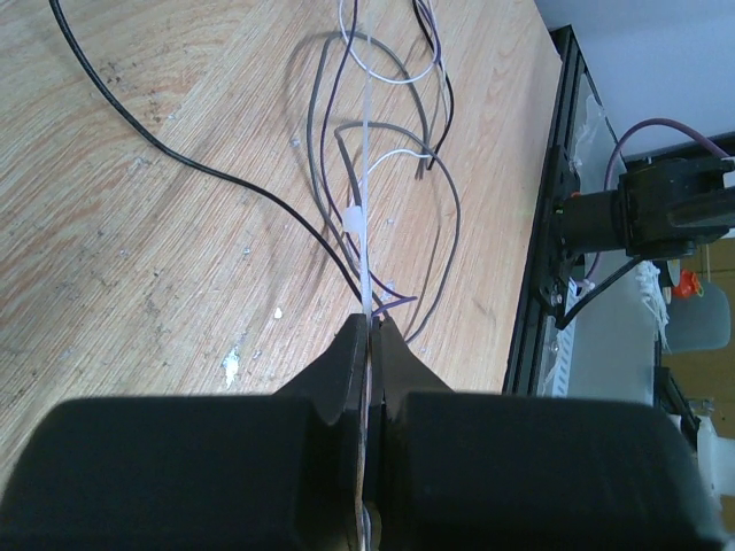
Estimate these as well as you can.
How far into the scene is point [538, 308], counting from the camera?
Answer: About 0.446 m
Given point [509, 305] and point [263, 272], return the one closer to the camera.
Answer: Point [263, 272]
When you look at this photo, can you tell me which of the two, point [580, 277] or point [171, 225], is positioned farther away from the camera that took it?
Answer: Point [580, 277]
Tell me how far into the scene point [208, 324] sits, measured from the camera.
Answer: About 0.198 m
At what distance from the camera does point [167, 265] appear?
Answer: About 0.187 m
Next, the distance between point [171, 225] and point [208, 324].
Answer: About 0.045 m
